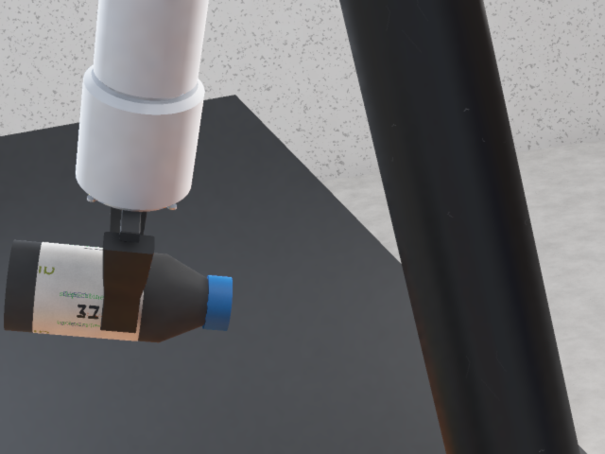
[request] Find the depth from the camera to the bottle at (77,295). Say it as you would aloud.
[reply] sixty-three centimetres
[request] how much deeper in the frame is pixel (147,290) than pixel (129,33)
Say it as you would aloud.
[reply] nine centimetres
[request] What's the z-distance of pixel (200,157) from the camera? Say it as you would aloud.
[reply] one hundred sixty-five centimetres
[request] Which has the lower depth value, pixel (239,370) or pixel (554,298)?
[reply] pixel (239,370)
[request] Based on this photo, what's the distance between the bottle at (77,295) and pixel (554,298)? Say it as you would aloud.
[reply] two hundred twenty-two centimetres
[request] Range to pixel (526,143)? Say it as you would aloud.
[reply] three hundred eighty-nine centimetres
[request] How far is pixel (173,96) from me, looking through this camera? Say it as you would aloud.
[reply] fifty-seven centimetres
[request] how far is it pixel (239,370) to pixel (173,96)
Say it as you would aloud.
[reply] forty-five centimetres
